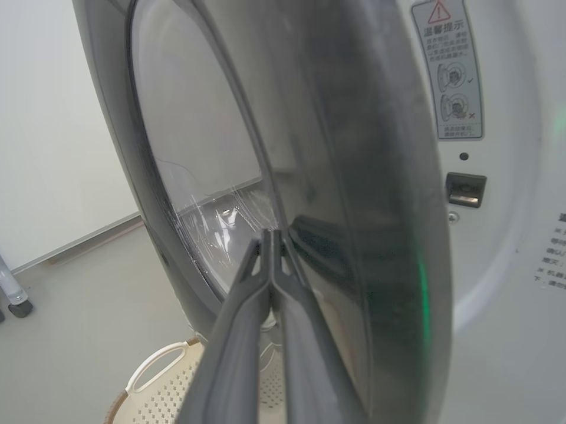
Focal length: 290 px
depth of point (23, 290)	0.793 m
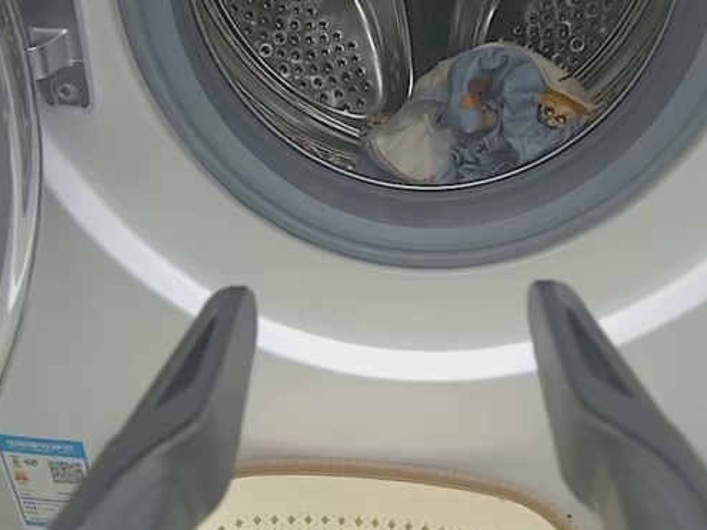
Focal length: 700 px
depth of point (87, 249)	0.408 m
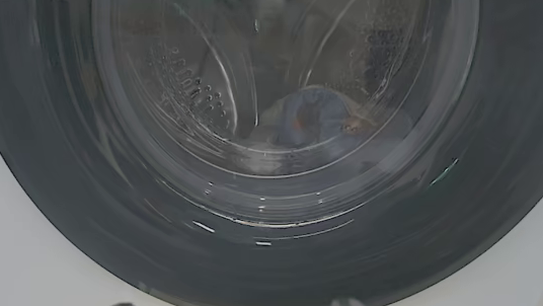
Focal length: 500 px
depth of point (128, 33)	0.419 m
